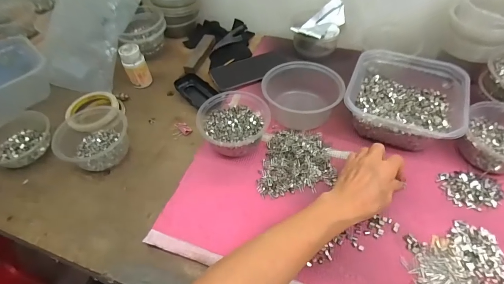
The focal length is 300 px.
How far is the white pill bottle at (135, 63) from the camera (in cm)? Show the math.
Opposite edges: (126, 43), (144, 88)
Physical size ≈ 9.9 cm
Size in the image = √((144 - 126)² + (88 - 43)²) = 48 px
Depth = focal length × physical size / size in the image = 300 × 9.9 / 48 = 61.9 cm
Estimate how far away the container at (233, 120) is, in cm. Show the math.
Opposite edges: (195, 120), (270, 120)
Physical size ≈ 12.7 cm
Size in the image = 270 - 195 = 75 px
Depth = focal length × physical size / size in the image = 300 × 12.7 / 75 = 50.8 cm
